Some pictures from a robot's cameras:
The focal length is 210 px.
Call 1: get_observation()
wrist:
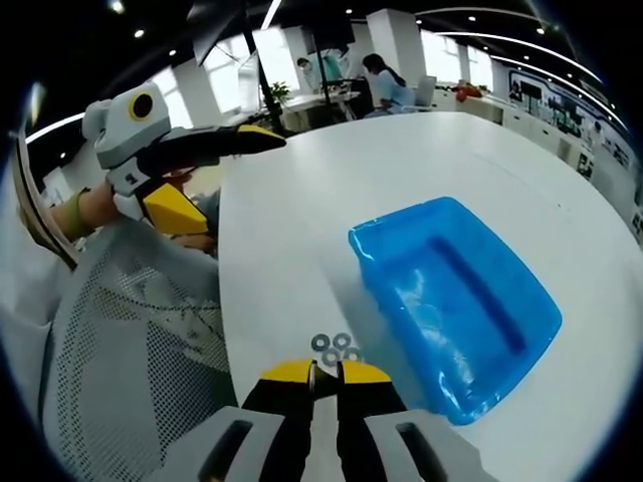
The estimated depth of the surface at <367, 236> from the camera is 179 mm.
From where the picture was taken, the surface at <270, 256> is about 249 mm away.
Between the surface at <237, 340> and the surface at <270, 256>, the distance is 108 mm.
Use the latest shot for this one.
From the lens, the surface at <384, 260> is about 203 mm away.
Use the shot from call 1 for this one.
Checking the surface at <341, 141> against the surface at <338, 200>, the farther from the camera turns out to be the surface at <341, 141>.
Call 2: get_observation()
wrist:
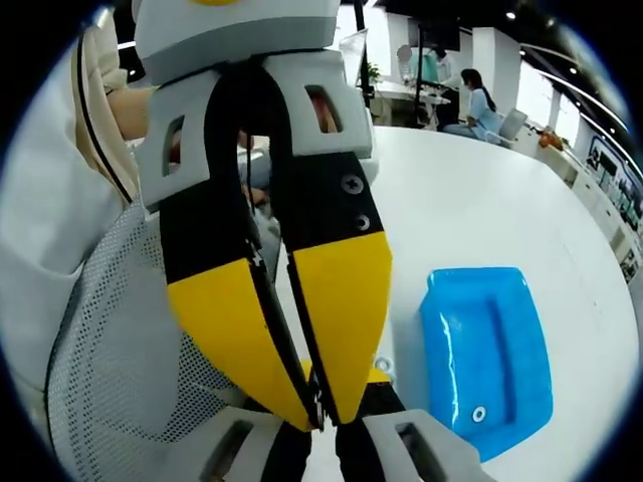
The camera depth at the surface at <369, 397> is 66 mm.
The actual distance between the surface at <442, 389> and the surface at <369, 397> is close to 101 mm.
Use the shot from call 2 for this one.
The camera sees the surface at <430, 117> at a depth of 1595 mm.
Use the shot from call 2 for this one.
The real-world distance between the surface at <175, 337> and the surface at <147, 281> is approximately 57 mm.
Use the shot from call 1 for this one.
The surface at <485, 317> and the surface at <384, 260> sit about 115 mm from each other.
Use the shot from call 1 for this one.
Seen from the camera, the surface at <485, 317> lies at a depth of 143 mm.
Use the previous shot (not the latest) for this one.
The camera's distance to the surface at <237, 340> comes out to 180 mm.
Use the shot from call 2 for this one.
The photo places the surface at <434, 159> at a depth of 407 mm.
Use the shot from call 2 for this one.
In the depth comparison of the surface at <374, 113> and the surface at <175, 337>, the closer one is the surface at <175, 337>.
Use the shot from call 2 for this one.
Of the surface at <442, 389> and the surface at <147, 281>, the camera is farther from the surface at <147, 281>.
